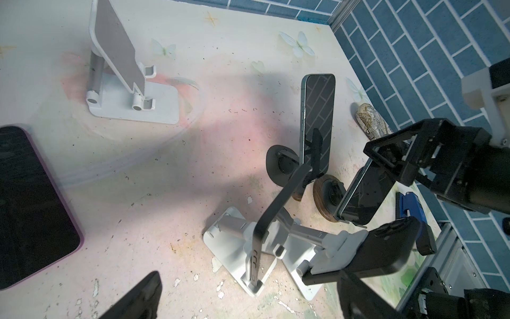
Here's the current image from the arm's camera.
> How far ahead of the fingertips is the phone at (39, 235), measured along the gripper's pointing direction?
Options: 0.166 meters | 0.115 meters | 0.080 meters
0.080 meters
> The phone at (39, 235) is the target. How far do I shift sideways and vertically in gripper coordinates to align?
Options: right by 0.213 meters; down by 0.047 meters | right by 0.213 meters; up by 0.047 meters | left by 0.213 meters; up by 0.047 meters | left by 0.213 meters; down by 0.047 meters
left by 0.213 meters; down by 0.047 meters
